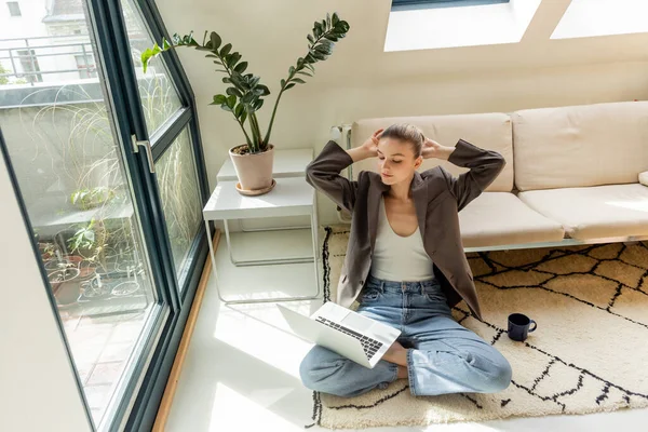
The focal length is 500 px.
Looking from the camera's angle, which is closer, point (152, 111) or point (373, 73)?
point (152, 111)

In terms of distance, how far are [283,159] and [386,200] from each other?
924 mm

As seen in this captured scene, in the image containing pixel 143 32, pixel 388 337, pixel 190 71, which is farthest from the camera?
pixel 190 71

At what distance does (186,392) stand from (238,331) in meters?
0.38

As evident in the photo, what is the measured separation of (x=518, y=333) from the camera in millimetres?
1988

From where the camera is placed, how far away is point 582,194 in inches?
96.5

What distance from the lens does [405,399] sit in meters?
1.76

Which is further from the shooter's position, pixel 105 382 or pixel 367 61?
pixel 367 61

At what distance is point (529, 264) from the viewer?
8.38 feet

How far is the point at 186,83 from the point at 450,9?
4.78 ft

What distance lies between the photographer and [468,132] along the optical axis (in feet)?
8.33

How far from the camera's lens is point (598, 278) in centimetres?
240

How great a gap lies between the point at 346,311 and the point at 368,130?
1.04m

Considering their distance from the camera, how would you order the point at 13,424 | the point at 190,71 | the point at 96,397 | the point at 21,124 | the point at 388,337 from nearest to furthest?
the point at 13,424 → the point at 21,124 → the point at 96,397 → the point at 388,337 → the point at 190,71

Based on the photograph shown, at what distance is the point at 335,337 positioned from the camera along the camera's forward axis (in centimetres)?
167

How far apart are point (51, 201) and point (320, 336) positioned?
95 centimetres

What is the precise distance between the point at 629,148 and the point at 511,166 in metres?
0.60

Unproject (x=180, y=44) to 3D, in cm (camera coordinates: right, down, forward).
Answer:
(-58, -69, 202)

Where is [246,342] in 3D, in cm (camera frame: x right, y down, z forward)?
(-32, 53, 210)

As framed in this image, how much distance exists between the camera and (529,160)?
8.47 feet

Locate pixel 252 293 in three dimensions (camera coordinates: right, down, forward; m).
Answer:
(-0.35, 0.38, 2.44)

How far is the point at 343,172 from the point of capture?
9.40ft
